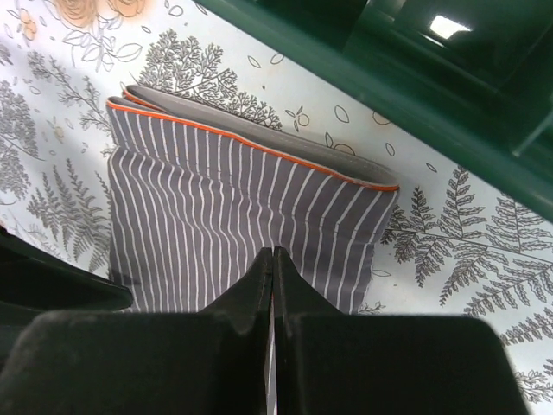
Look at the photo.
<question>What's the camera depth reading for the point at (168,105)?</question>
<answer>7.2 inches</answer>
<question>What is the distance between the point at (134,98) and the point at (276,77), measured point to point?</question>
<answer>3.3 inches</answer>
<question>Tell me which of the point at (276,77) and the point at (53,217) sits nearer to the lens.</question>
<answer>the point at (276,77)</answer>
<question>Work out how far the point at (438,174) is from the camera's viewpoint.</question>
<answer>5.5 inches</answer>
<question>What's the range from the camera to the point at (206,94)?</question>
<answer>6.9 inches</answer>
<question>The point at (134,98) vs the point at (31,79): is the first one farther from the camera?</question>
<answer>no</answer>
